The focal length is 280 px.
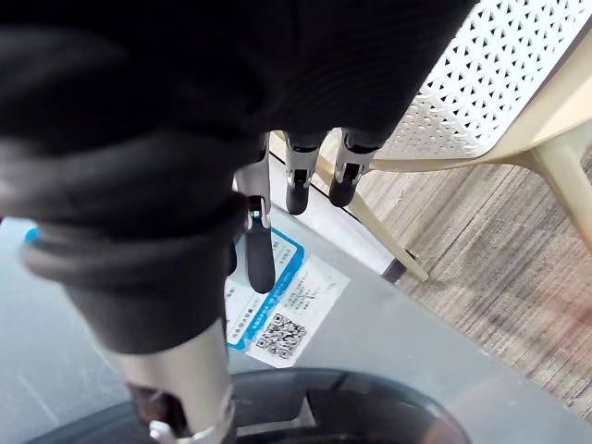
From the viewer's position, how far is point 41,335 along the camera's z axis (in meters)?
0.101

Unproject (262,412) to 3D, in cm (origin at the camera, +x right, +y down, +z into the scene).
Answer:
(-1.3, 8.6, 13.5)

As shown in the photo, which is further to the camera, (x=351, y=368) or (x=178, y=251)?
(x=351, y=368)

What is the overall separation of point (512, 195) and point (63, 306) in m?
0.783

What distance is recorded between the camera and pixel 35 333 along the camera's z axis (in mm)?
100

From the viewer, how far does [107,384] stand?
0.113 meters

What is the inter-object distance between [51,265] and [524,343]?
2.082 feet

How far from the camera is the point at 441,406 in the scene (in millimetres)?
182

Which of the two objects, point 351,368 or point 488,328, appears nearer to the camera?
point 351,368

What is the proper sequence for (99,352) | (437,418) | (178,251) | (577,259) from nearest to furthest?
(178,251), (99,352), (437,418), (577,259)

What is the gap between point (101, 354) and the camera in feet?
0.361

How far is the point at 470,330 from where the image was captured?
0.549 meters

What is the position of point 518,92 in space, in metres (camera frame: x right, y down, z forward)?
(0.174, -0.108, 0.210)

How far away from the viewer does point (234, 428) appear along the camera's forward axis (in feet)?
0.272

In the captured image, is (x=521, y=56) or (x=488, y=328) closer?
(x=521, y=56)

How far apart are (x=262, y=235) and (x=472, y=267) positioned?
63.7 centimetres

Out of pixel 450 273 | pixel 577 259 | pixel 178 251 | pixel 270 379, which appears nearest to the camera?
pixel 178 251

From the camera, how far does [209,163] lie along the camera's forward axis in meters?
0.049

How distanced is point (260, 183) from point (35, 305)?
96 mm

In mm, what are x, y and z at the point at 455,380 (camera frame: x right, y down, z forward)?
(112, 99, 188)

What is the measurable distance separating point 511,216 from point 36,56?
758 millimetres

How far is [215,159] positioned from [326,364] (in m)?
0.133

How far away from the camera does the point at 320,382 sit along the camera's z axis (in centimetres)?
14.7
